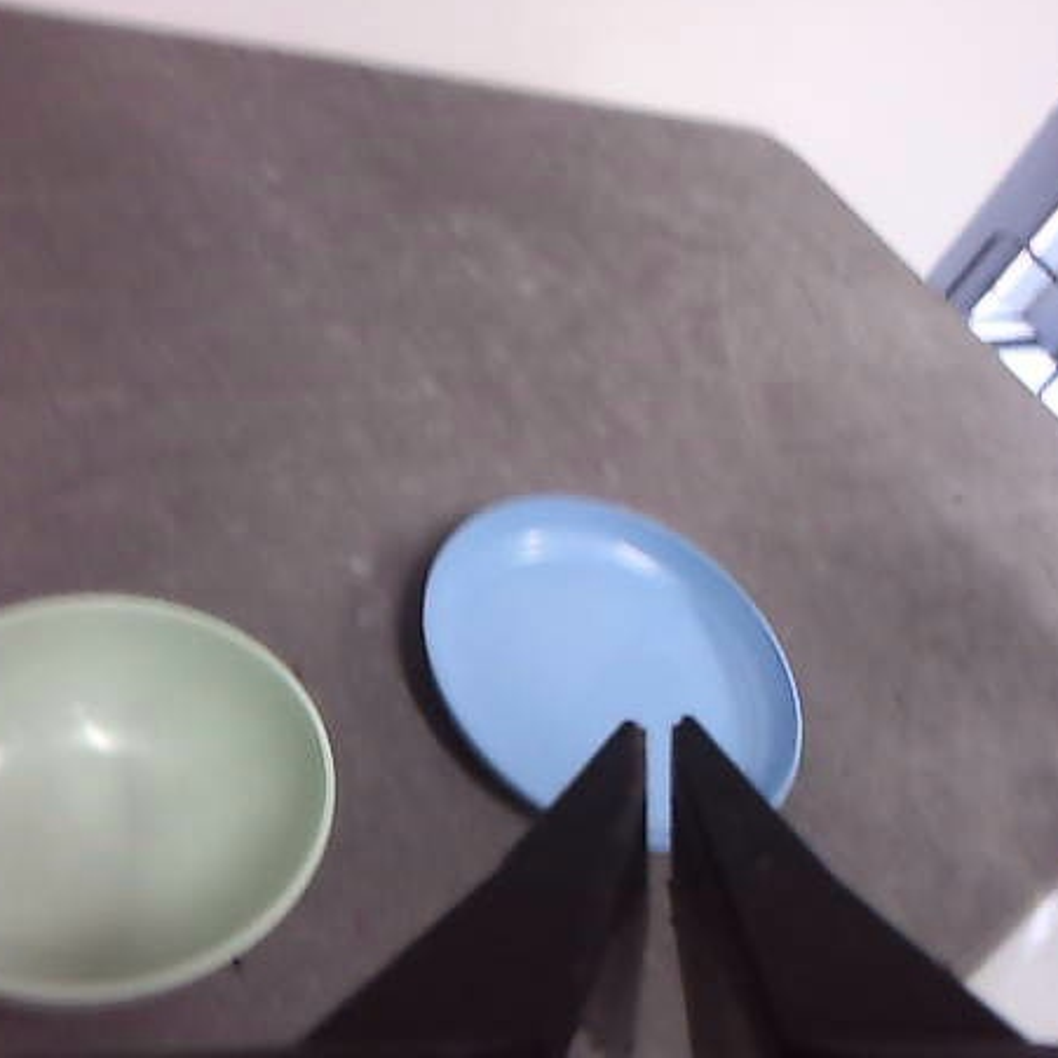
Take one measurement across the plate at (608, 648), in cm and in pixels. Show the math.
Physical size ≈ 19.8 cm
Edges: (423, 596), (802, 743)
Size in the image = sqrt((802 - 423)^2 + (743 - 596)^2) = 407 px
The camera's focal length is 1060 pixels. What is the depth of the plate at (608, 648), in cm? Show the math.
Distance from the camera = focal length * physical size / size in the image = 1060 * 19.8 / 407 = 51.6 cm
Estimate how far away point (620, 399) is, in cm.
71.3
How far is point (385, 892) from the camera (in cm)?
40.4
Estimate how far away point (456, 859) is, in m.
0.424
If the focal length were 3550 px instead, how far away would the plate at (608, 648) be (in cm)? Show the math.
Distance from the camera = focal length * physical size / size in the image = 3550 * 19.8 / 407 = 172.7 cm
